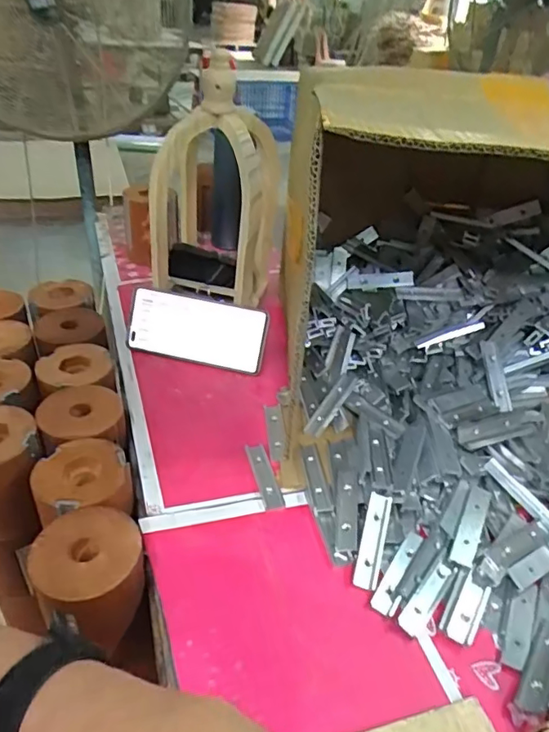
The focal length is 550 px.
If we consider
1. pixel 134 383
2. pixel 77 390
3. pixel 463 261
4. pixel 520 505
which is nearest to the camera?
pixel 520 505

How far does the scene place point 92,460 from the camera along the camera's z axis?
48.0 cm

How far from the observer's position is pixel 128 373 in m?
0.632

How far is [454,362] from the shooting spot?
0.656 meters

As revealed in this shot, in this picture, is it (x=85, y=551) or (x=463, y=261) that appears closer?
(x=85, y=551)

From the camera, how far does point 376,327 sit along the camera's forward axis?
614mm

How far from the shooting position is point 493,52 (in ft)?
6.101

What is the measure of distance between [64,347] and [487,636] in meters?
0.493

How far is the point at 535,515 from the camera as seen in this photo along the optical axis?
48.6cm

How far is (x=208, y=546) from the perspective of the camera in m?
0.451

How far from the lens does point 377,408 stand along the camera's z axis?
568 millimetres

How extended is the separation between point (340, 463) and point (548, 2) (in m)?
1.834

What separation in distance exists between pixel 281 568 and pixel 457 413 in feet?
0.780

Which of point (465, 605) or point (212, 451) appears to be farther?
point (212, 451)

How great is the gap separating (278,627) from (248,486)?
0.438ft

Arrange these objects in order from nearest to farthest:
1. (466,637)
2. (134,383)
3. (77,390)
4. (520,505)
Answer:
(466,637) → (520,505) → (77,390) → (134,383)

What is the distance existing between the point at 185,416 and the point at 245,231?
0.706 ft

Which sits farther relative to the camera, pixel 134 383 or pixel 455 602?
pixel 134 383

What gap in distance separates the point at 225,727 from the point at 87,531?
0.243 m

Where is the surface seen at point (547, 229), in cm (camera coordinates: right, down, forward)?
(34.8, -17.4, 69.8)

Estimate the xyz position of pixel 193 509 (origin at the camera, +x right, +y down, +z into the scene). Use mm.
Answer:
(-71, 125, 476)

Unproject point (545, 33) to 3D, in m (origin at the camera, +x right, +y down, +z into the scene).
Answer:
(0.896, -1.099, 1.812)

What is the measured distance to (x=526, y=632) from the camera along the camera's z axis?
405 mm
